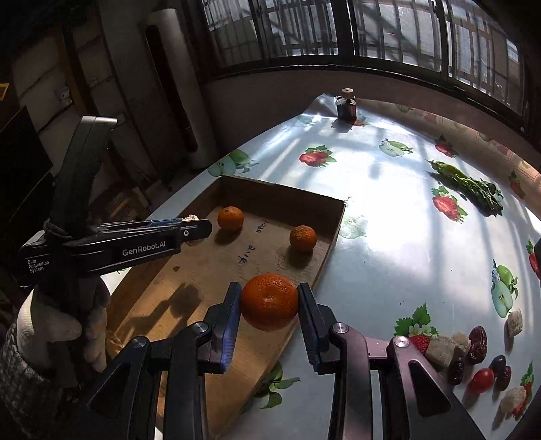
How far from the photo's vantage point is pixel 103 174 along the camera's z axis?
4.634 feet

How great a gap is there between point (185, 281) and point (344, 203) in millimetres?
218

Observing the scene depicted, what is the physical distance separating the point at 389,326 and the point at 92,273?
247mm

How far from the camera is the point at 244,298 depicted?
0.341 feet

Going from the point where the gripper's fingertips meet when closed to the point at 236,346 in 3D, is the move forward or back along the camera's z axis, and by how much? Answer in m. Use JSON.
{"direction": "forward", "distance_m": 0.052}

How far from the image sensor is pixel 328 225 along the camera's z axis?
0.258 m

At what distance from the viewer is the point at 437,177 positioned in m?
0.290

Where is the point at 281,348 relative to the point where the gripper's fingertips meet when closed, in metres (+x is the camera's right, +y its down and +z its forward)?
(0.010, 0.053, 0.016)

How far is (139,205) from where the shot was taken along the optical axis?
40.98 inches

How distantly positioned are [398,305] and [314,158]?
304mm

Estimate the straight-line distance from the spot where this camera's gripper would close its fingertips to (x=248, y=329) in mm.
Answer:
88

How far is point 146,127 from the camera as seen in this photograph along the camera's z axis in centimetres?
145.4

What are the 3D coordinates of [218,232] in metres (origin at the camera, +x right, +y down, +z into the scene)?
(-0.069, -0.002, 0.286)

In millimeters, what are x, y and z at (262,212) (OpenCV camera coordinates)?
(-7, -31, 296)

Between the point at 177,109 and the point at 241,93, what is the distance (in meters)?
0.561

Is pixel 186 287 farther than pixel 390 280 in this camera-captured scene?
Yes

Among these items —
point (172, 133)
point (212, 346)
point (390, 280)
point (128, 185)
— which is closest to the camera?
point (212, 346)

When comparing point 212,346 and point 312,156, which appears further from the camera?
point 312,156

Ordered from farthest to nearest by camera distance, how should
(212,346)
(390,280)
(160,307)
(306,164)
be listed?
(306,164) → (160,307) → (390,280) → (212,346)

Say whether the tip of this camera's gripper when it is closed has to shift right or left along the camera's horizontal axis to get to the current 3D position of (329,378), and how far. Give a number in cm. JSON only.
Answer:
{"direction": "right", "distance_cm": 5.5}

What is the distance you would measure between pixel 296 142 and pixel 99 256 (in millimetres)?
443

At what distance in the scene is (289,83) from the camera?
43.86 inches

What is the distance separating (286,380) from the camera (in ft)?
0.506

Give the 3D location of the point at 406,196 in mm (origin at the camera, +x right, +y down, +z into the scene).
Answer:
(221, -60, 272)

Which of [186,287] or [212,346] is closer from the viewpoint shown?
[212,346]

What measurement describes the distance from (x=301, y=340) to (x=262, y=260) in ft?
0.339

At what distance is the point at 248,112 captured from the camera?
1.502 metres
